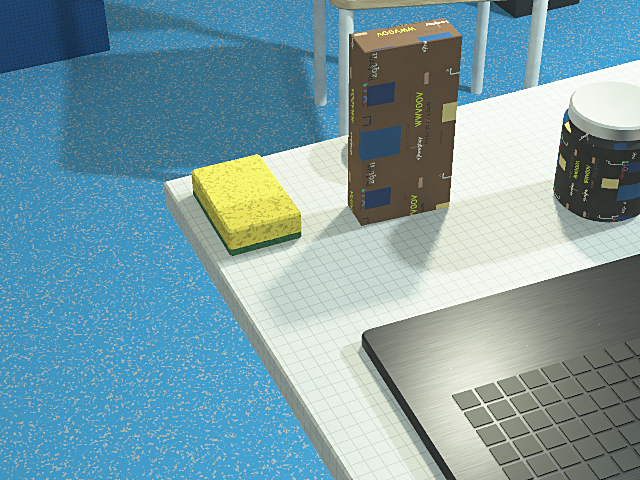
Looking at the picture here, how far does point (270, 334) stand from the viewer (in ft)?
3.006

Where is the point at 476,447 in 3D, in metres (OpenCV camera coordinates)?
(0.111, 0.147, 0.803)

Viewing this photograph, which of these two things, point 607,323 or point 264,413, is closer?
point 607,323

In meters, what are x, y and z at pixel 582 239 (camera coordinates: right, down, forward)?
(0.235, 0.000, 1.013)

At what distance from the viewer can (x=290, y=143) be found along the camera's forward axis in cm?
255.5

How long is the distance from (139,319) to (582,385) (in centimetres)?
134.3

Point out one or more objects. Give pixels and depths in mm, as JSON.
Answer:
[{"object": "sponge", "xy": [246, 204], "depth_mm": 1011}, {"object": "box", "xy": [402, 119], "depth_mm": 976}]

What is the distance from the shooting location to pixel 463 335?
896 millimetres

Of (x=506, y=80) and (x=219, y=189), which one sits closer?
(x=219, y=189)

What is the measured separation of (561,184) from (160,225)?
1388mm

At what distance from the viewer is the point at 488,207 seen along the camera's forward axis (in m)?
1.053

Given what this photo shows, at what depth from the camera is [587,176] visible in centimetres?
100.5

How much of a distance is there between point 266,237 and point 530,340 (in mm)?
253

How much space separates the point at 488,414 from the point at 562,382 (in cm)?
6.8

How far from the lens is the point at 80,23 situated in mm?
2832

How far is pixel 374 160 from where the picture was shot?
0.991 m

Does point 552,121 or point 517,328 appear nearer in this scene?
point 517,328

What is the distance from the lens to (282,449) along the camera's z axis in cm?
182.9
